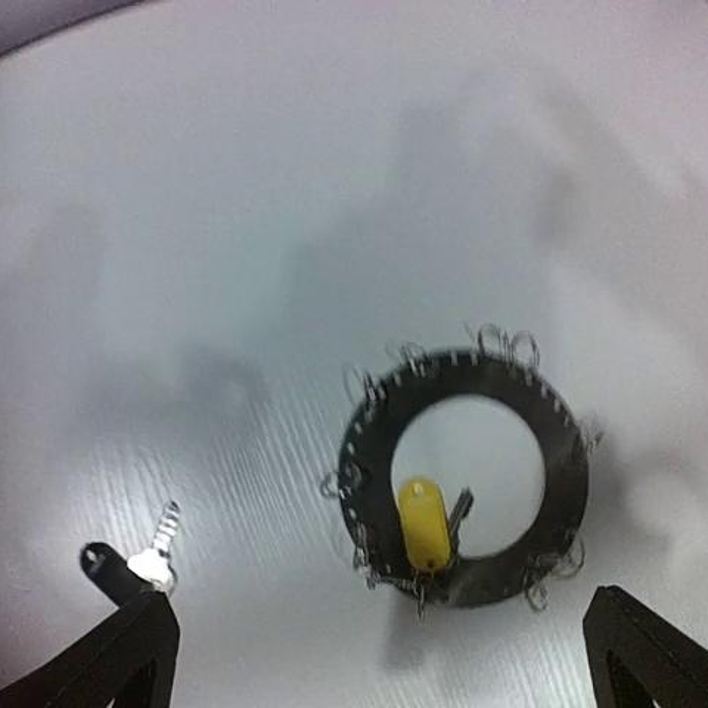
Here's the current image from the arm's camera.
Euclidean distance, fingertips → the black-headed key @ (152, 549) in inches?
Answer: about 7.8 inches
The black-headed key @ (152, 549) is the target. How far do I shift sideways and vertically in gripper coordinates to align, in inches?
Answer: left by 4.6 inches, down by 4.2 inches
